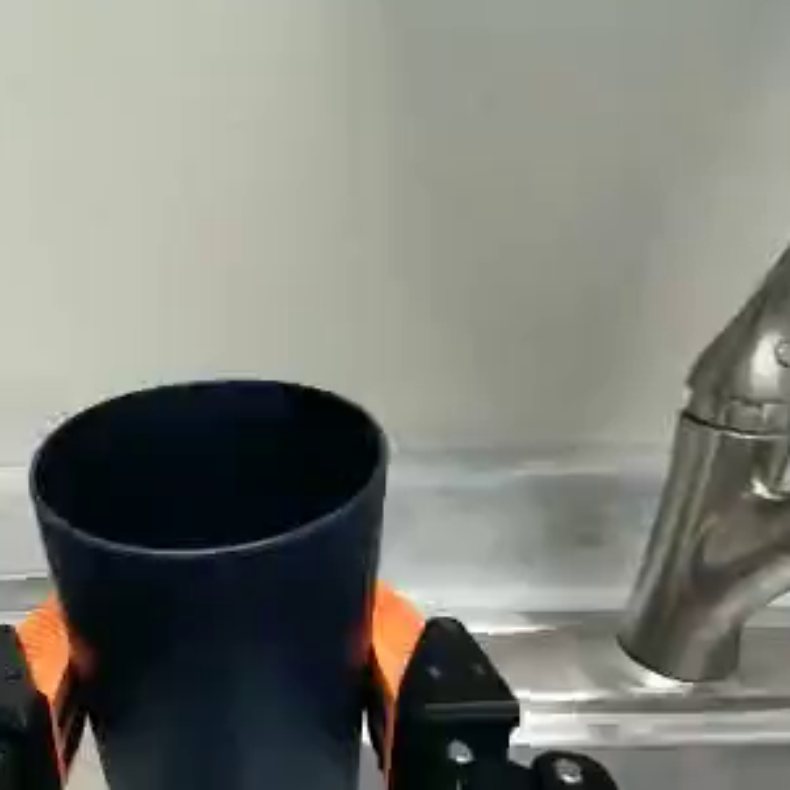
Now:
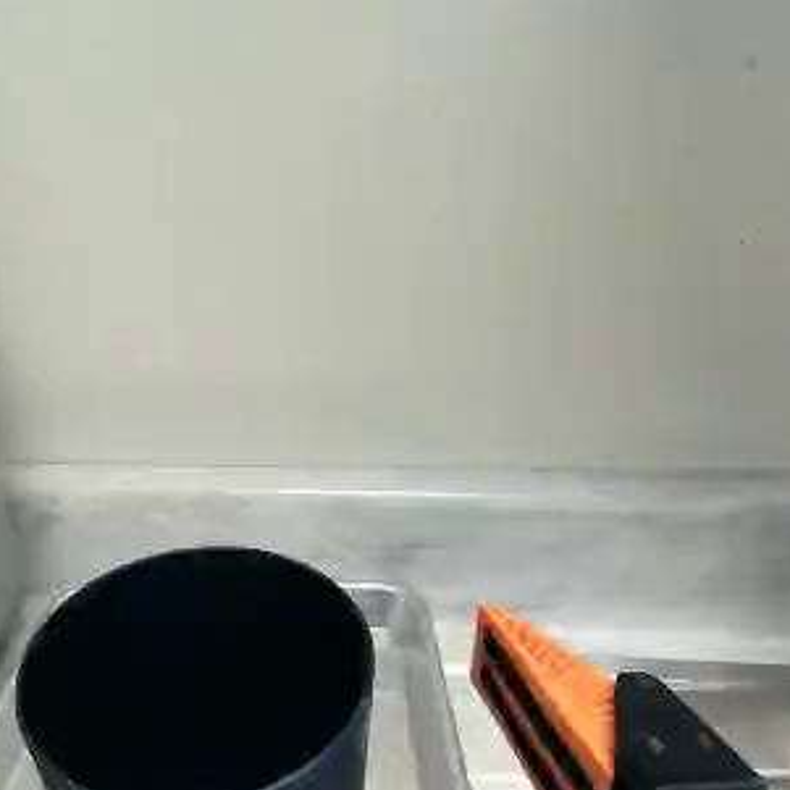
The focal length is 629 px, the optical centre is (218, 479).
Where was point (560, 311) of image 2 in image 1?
[360, 317]
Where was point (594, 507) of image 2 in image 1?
[403, 485]
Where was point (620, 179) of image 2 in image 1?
[394, 205]
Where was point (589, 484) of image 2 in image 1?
[400, 465]
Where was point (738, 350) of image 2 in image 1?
[507, 346]
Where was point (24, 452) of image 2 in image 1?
out of view
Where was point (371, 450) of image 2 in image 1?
hidden
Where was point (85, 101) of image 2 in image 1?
out of view
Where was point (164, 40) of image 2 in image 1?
out of view
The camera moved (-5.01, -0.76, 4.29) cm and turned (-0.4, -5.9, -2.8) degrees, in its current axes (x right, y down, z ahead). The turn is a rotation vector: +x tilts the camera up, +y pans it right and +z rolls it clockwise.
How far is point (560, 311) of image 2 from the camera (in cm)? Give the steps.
In image 1: (360, 317)
Lens distortion: small
Without the rotation = (360, 317) rotated by (0.4, 5.9, 2.8) degrees = (438, 316)
Shift in x = 438 - 560 = -122 px
Pixels from centre = 438 - 218 = 220 px
Depth = (focal length · move right - pixels from centre · move ahead) / shift = (629 · (-5.01) - 220 · 4.29) / (-122) = (-3151.29 - 943.8) / (-122) = -4095.09 / (-122) = 33.6 cm
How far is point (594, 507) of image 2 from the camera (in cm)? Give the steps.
In image 1: (403, 485)
Lens distortion: small
Without the rotation = (403, 485) rotated by (0.4, 5.9, 2.8) degrees = (475, 492)
Shift in x = 475 - 594 = -119 px
Pixels from centre = 475 - 218 = 257 px
Depth = (focal length · move right - pixels from centre · move ahead) / shift = (629 · (-5.01) - 257 · 4.29) / (-119) = (-3151.29 - 1102.53) / (-119) = -4253.82 / (-119) = 35.7 cm
